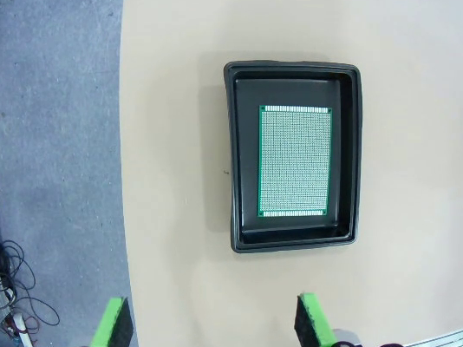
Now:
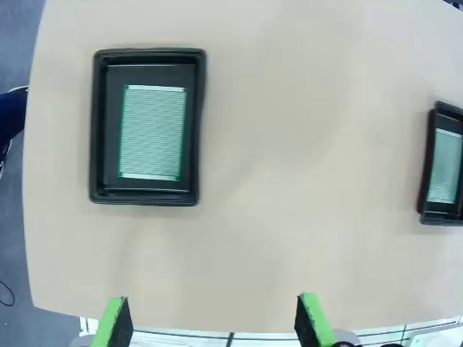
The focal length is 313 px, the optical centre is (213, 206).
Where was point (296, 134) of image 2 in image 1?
[430, 154]
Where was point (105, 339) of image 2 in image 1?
on the gripper
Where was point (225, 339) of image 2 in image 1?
out of view
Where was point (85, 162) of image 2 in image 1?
[212, 201]
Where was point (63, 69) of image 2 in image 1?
[170, 84]
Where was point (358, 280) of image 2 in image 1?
out of view
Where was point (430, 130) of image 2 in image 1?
out of view
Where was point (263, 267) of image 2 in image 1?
[394, 289]
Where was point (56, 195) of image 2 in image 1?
[174, 243]
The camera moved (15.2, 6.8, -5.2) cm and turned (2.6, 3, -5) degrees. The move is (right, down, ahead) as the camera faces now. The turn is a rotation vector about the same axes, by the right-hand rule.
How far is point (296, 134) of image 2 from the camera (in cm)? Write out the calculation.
In image 1: (430, 154)
Lens distortion: too large to triangulate
Depth ~ 39.6 cm
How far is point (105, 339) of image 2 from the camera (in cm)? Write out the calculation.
In image 1: it moves with the camera, so can't triangulate
Depth ~ 10.9 cm
